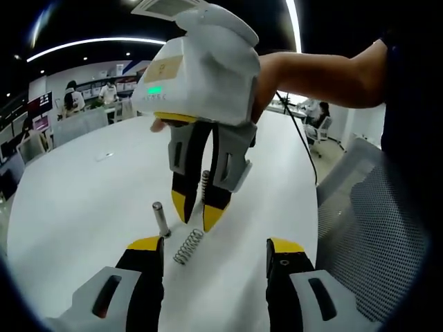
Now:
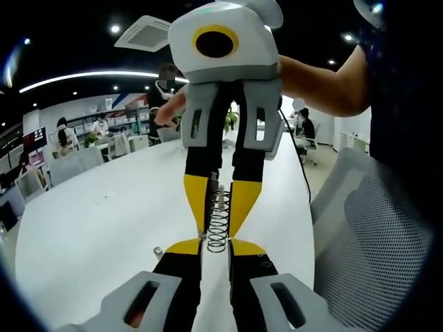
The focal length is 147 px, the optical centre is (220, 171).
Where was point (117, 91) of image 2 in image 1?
[129, 57]
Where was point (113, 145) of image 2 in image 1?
[120, 109]
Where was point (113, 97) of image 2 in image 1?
[125, 63]
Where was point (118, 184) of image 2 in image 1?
[122, 143]
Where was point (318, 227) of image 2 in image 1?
[322, 210]
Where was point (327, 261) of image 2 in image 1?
[329, 245]
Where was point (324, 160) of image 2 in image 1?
[330, 154]
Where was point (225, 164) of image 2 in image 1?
hidden
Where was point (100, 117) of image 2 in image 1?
[110, 82]
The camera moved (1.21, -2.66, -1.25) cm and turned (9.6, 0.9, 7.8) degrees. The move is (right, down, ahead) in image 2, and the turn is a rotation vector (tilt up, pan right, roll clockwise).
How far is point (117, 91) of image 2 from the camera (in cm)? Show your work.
Match in image 1: (129, 57)
Lens distortion: too large to triangulate
Depth ≈ 336.0 cm
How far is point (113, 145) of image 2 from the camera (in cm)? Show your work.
Match in image 1: (120, 109)
Lens distortion: too large to triangulate
Depth ≈ 212.3 cm
